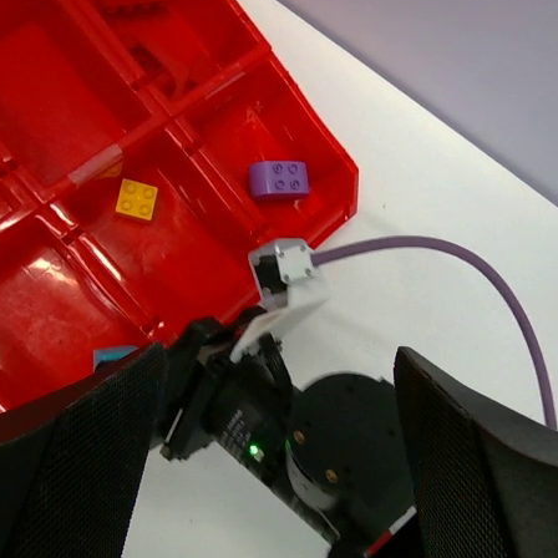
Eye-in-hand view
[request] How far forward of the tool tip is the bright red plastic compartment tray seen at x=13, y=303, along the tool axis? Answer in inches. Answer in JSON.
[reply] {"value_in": 6.7}
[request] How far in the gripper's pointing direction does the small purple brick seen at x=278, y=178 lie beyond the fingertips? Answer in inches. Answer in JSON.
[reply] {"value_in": 12.0}
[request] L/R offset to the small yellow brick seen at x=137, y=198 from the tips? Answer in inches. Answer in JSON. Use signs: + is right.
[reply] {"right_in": -5.5}
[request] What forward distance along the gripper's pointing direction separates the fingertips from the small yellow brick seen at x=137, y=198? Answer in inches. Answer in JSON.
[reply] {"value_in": 10.3}
